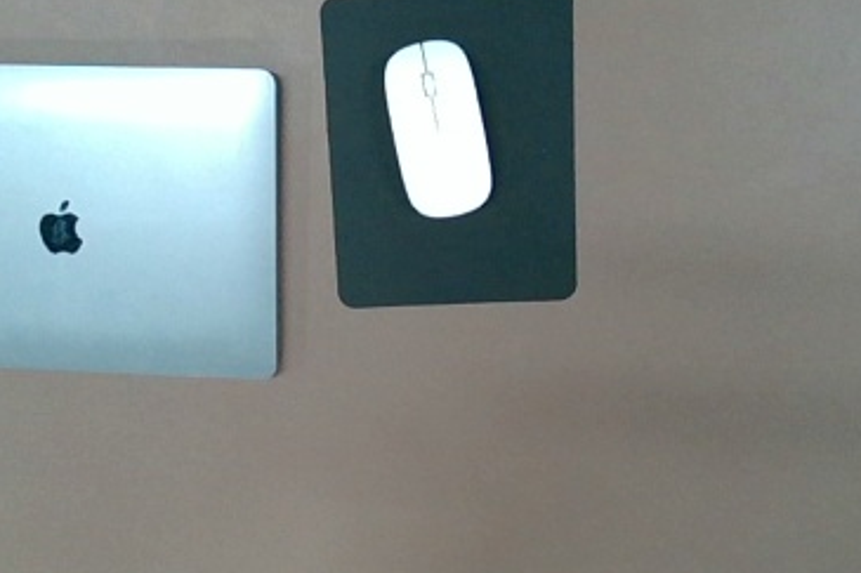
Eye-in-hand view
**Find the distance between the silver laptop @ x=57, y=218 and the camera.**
63.2 cm

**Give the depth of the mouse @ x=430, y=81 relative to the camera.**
58.5 cm

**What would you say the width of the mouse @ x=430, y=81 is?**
5.8 cm

